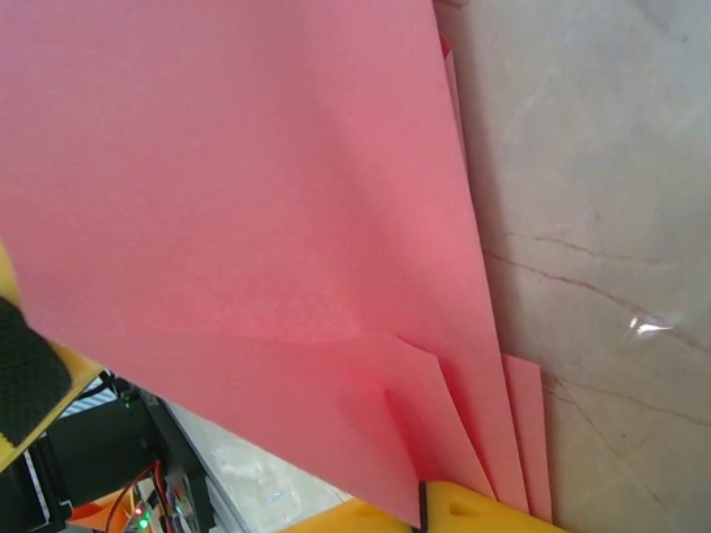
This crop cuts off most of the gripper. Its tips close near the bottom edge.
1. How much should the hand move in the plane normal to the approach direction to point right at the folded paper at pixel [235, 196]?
Shift 29 mm to the left and 54 mm up.
